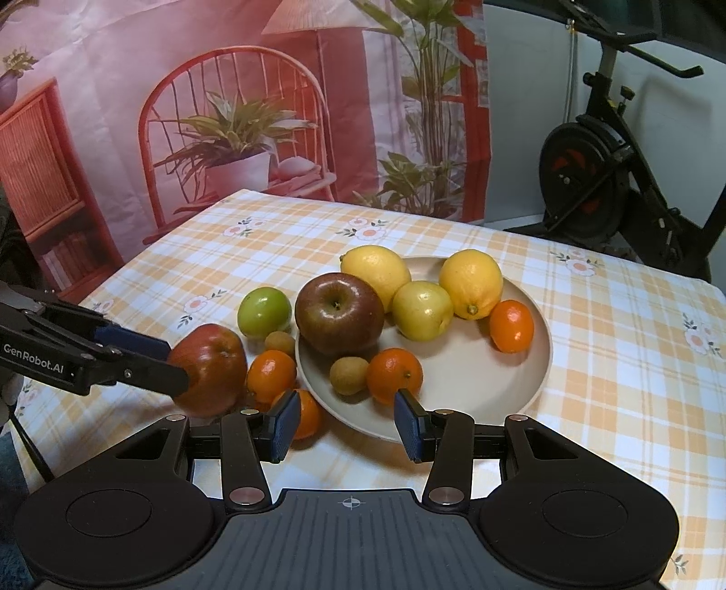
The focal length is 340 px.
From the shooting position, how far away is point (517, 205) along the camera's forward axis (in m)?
1.348

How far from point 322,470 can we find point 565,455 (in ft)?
0.544

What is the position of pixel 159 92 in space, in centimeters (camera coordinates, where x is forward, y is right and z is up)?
(46.6, -36.0, 43.1)

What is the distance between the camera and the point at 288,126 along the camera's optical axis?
24.77 inches

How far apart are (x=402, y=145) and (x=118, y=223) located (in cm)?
68.7

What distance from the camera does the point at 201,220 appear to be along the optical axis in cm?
54.5

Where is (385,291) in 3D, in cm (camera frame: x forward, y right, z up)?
(26.5, 3.0, 2.0)

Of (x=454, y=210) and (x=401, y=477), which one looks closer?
(x=401, y=477)

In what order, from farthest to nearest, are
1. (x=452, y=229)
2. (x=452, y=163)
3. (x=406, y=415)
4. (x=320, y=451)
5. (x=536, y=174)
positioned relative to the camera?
(x=536, y=174) → (x=452, y=163) → (x=452, y=229) → (x=320, y=451) → (x=406, y=415)

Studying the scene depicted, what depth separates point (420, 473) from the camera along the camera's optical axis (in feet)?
0.622

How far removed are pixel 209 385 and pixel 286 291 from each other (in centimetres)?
16.3

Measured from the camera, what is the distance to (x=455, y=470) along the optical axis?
0.065 metres

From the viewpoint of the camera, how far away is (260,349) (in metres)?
0.289

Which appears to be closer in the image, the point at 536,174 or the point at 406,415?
the point at 406,415

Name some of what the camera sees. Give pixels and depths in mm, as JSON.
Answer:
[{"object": "plate", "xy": [540, 363], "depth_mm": 210}, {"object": "dark red apple", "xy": [339, 313], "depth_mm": 227}, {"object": "pale yellow fruit", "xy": [422, 310], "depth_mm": 240}, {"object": "little brown fruit", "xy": [348, 375], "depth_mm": 224}]

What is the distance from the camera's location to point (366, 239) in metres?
0.408

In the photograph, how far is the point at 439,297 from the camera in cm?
24.1

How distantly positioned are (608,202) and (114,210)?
1.424 m
